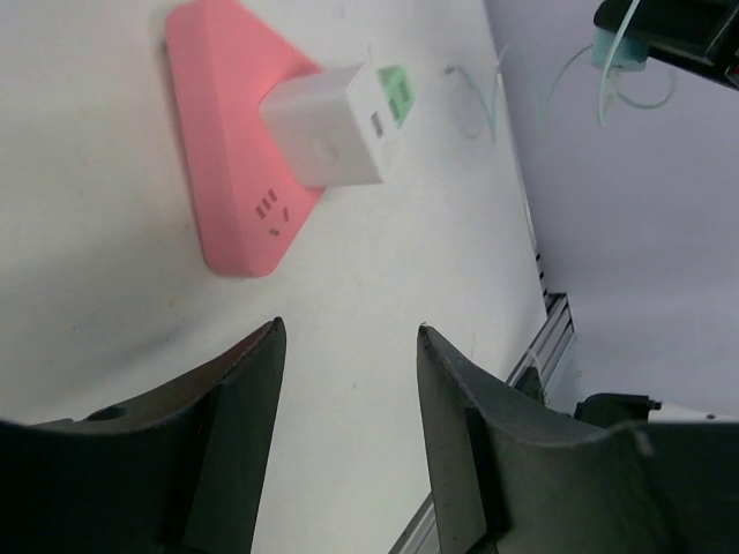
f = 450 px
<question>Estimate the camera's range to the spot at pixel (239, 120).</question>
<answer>I'd say 21.8cm.</answer>
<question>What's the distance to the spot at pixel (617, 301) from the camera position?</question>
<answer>Estimated at 67.7cm.</answer>
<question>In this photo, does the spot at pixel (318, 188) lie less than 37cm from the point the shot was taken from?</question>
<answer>yes</answer>
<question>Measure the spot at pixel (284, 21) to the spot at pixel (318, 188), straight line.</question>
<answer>Approximately 12.4cm.</answer>
